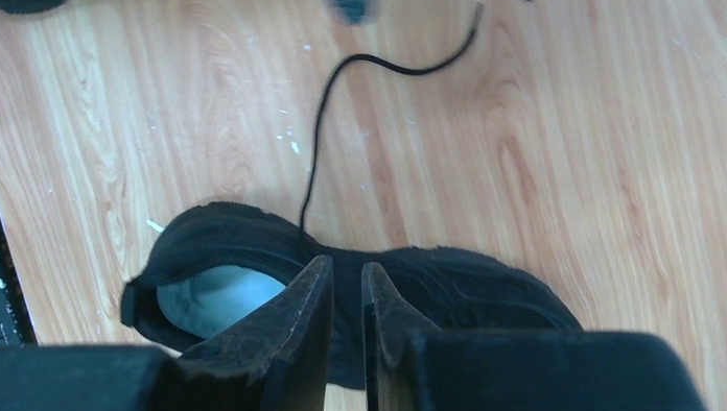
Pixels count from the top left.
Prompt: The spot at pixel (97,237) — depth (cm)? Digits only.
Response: 31.3

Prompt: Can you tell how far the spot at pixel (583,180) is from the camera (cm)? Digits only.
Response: 32.8

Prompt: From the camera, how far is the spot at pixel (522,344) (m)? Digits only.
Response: 0.034

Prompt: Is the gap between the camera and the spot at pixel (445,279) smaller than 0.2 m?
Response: No.

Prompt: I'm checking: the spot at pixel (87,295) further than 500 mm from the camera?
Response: No.

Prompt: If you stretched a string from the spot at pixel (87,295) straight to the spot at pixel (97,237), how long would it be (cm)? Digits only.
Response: 4.2

